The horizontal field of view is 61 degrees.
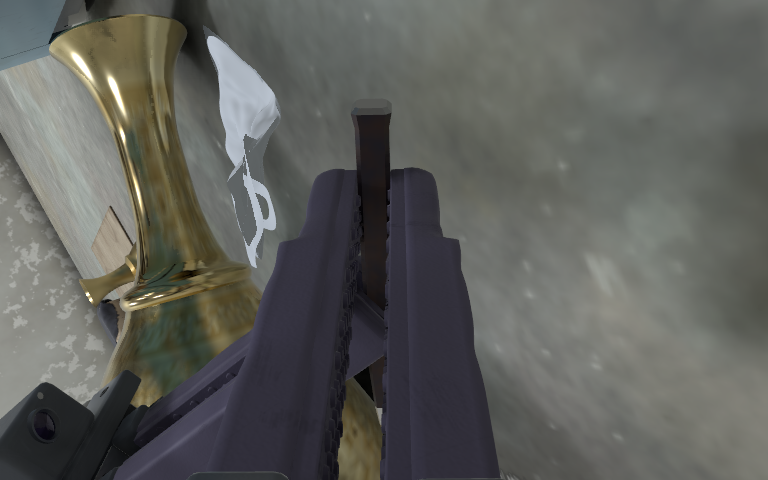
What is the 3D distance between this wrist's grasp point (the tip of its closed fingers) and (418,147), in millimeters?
207

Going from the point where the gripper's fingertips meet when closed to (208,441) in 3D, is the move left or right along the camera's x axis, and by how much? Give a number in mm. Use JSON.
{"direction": "left", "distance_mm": 46}

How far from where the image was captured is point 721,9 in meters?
0.209

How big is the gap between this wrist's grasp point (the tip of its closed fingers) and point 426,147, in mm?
202

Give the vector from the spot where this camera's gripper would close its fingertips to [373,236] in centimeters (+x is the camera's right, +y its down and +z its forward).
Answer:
(-0.1, 1.0, -0.4)

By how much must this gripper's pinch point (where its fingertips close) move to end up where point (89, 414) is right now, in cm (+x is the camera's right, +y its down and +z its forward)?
(-9.7, 6.9, 4.9)

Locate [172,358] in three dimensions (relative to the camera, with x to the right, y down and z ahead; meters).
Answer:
(-0.149, 0.084, 0.457)

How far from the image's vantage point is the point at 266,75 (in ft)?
1.545

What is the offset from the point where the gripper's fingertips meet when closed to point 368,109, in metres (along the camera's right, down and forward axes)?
(-0.001, -0.019, -0.020)

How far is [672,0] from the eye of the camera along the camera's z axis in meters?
0.220

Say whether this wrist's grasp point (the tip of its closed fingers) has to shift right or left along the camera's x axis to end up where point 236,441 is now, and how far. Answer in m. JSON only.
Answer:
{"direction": "left", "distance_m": 0.017}

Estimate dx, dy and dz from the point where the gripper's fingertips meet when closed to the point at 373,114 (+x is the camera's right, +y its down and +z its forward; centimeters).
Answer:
(0.0, -1.8, -2.0)

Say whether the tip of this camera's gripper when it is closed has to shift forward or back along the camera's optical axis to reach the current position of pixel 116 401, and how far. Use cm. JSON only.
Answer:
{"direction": "forward", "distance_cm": 6.1}

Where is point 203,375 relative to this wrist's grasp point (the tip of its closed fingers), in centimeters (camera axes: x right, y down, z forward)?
(-5.5, 5.3, 3.6)

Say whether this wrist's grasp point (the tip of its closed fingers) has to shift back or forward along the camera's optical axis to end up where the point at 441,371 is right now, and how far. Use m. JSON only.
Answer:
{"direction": "back", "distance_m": 0.074}

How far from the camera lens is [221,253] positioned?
0.524 m

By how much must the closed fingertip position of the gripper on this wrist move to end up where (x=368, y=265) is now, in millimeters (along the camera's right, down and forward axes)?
(-2, 17, 0)

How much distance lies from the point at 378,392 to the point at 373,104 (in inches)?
3.41
